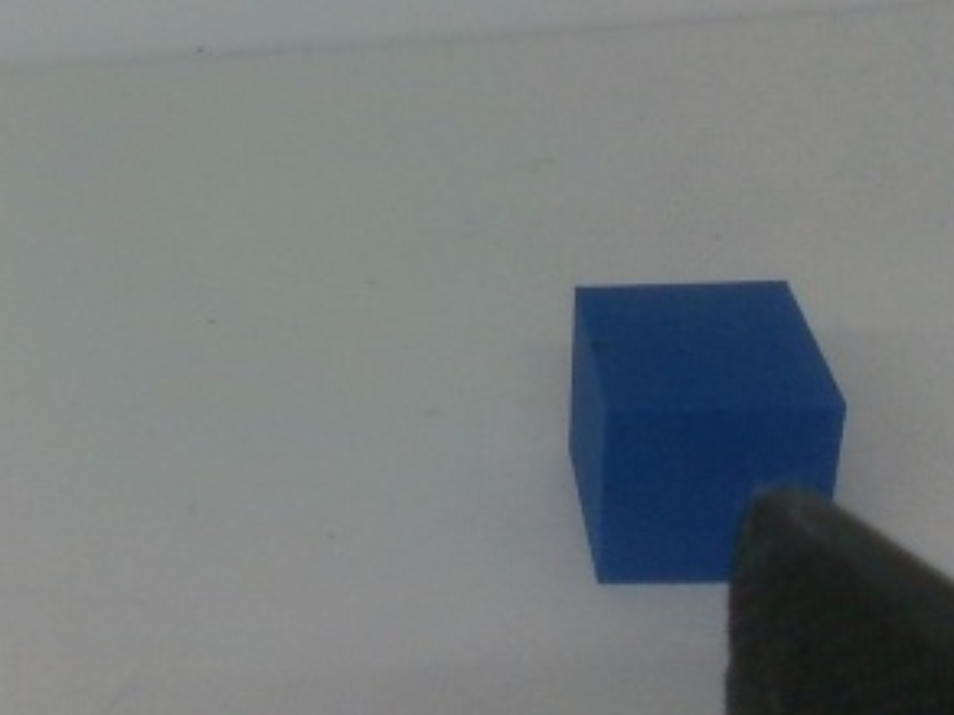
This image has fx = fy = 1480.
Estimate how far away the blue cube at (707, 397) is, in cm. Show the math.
Actual size ≈ 6.7 cm
Edges: (707, 285), (707, 582)
Apparent size = 582 - 285 = 297 px
Distance from the camera = focal length · actual size / apparent size = 1480 · 6.7 / 297 = 33.4 cm
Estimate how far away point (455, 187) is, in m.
0.513
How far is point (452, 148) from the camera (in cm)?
53.8
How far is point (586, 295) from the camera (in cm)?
34.9
